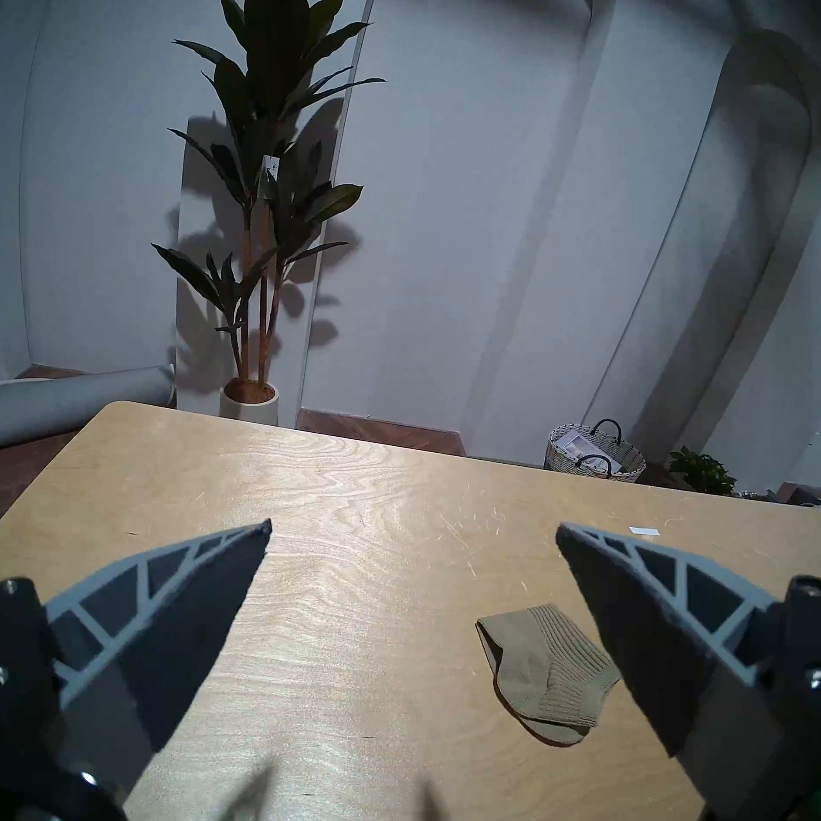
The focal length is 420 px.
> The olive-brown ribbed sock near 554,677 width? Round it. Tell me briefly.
Around 11 centimeters across.
